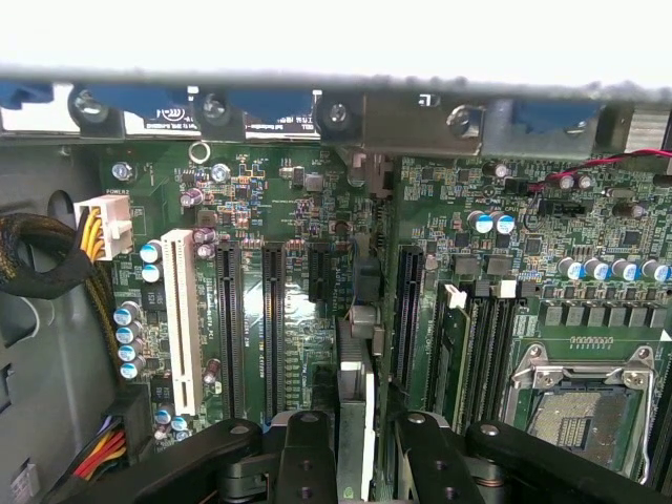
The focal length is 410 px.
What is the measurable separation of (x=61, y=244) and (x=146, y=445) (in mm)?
107

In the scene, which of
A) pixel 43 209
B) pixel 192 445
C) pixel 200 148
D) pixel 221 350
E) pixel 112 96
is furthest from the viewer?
pixel 221 350

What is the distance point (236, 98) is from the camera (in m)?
0.057

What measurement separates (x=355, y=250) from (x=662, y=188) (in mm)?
142

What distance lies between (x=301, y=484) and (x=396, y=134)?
6.5 centimetres

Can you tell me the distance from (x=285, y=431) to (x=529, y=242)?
142mm

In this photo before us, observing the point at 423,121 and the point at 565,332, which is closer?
the point at 423,121

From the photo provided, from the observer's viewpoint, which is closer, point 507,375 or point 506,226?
point 506,226

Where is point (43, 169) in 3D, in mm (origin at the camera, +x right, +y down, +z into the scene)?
(-107, -32, 151)

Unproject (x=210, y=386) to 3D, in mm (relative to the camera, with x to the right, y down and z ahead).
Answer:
(-61, 64, 203)

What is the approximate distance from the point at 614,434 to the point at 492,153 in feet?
0.721

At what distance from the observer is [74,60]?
0.052m

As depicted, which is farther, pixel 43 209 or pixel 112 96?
pixel 43 209

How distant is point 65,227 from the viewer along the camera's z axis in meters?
0.153

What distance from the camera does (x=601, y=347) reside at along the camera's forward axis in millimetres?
204

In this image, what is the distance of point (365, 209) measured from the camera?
0.183m

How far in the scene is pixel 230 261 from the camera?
183 mm

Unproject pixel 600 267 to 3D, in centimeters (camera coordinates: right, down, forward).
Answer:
(11.9, 0.5, 18.5)

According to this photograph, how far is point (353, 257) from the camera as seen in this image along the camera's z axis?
0.185 metres

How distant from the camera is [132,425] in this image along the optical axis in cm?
18.7

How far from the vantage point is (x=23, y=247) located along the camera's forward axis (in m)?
0.134

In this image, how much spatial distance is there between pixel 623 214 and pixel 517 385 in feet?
0.307

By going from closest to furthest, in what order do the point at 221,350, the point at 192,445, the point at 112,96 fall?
the point at 112,96 → the point at 192,445 → the point at 221,350
